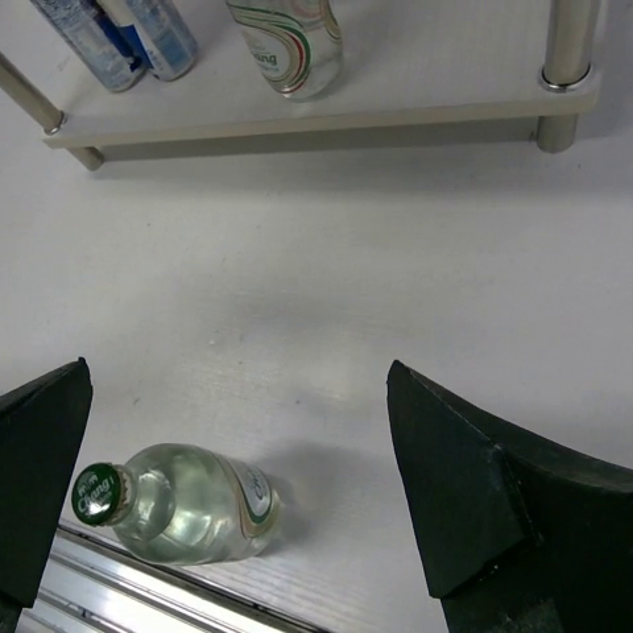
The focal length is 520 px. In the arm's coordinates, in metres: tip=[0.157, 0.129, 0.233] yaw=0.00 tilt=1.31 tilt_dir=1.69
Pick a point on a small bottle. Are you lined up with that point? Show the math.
Small bottle: pixel (183, 504)
Spot straight below the gripper: (391, 467)
Gap right in the picture ≈ -0.081 m
Gap up in the picture ≈ -0.028 m
Picture right, in the arm's axes = (cos(yaw), sin(yaw)) = (cos(0.00), sin(0.00)) = (1.000, 0.000)
Picture up, in the arm's axes = (-sin(yaw), cos(yaw)) = (0.000, 1.000)
Move = gap right · picture right + gap up · picture up = -0.081 · (1.000, 0.000) + (-0.028) · (0.000, 1.000) = (-0.081, -0.028) m
Goal = tip + move = (0.157, 0.129) + (-0.081, -0.028) = (0.076, 0.101) m
Distance to move = √((-0.081)² + (-0.028)²) = 0.086 m
Lined up (within 0.02 m)? 0.086 ≥ 0.02, so no
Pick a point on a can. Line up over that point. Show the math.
Can: pixel (152, 25)
Spot straight below the gripper: (391, 467)
Gap right in the picture ≈ -0.142 m
Gap up in the picture ≈ 0.351 m
Picture right, in the arm's axes = (cos(yaw), sin(yaw)) = (cos(0.00), sin(0.00)) = (1.000, 0.000)
Picture up, in the arm's axes = (-sin(yaw), cos(yaw)) = (0.000, 1.000)
Move = gap right · picture right + gap up · picture up = -0.142 · (1.000, 0.000) + 0.351 · (0.000, 1.000) = (-0.142, 0.351) m
Goal = tip + move = (0.157, 0.129) + (-0.142, 0.351) = (0.015, 0.480) m
Distance to move = √((-0.142)² + 0.351²) = 0.379 m
Lined up already (within 0.02 m)? 0.379 ≥ 0.02, so no
